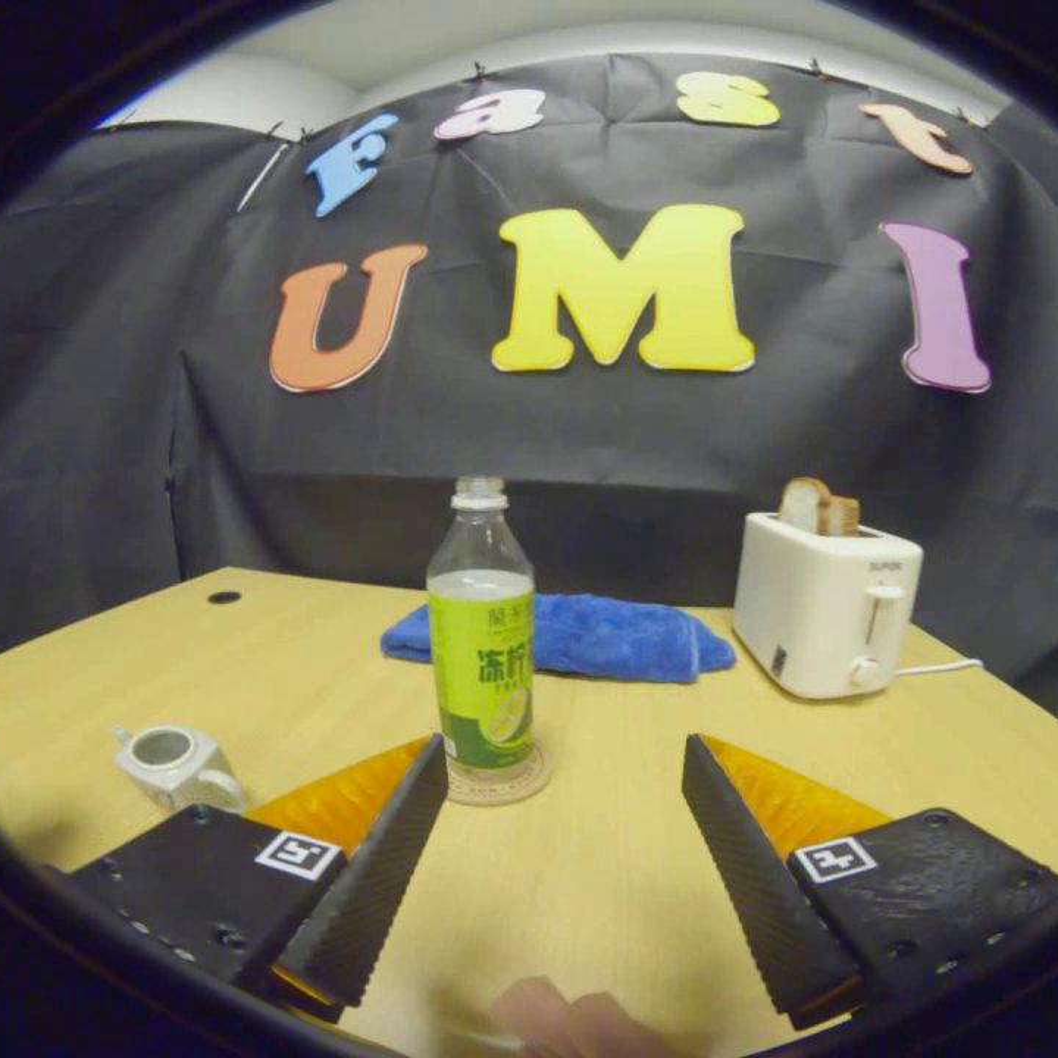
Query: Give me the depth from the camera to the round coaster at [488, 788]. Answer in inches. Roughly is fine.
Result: 10 inches
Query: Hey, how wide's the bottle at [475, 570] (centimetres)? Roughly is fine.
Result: 6 centimetres
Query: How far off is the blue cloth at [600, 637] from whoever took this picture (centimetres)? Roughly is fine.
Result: 47 centimetres
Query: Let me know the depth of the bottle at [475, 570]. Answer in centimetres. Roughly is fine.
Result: 25 centimetres
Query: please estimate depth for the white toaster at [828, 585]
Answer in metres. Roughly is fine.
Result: 0.35 metres
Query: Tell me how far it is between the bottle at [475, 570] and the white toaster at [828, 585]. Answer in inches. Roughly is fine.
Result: 11 inches
